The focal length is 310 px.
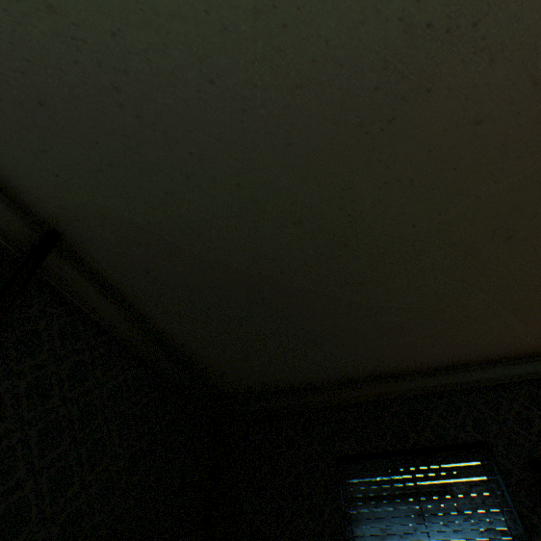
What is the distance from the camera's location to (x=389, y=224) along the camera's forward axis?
2.30 meters

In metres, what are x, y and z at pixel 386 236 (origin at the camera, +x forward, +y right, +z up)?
(2.38, 0.91, 0.26)

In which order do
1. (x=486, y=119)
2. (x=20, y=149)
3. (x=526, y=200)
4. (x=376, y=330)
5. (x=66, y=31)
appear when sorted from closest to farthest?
(x=66, y=31)
(x=486, y=119)
(x=20, y=149)
(x=526, y=200)
(x=376, y=330)

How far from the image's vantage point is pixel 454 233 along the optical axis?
2.37 meters

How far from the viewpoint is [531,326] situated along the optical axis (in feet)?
10.8

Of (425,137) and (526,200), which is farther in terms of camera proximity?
(526,200)

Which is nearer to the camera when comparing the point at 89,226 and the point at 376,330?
the point at 89,226

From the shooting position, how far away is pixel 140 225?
2.30 meters

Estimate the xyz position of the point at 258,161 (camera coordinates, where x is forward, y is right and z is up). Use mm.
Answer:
(1957, -72, 680)

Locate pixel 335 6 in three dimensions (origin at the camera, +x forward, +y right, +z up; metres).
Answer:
(1.44, 0.30, 1.20)

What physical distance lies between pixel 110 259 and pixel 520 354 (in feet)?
15.5

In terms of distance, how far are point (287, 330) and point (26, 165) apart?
2.50m

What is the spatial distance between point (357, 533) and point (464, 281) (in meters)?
2.92

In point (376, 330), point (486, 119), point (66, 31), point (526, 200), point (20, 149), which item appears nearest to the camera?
point (66, 31)

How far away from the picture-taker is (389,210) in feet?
7.27

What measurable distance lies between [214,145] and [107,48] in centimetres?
65

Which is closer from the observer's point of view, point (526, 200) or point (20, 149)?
point (20, 149)

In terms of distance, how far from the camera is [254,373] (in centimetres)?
399

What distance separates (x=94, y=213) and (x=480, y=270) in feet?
10.3

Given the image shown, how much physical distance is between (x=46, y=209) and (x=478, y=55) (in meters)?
2.77

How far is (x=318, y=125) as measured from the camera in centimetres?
181

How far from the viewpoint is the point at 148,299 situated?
2.90 m

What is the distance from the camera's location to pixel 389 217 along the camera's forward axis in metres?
2.26
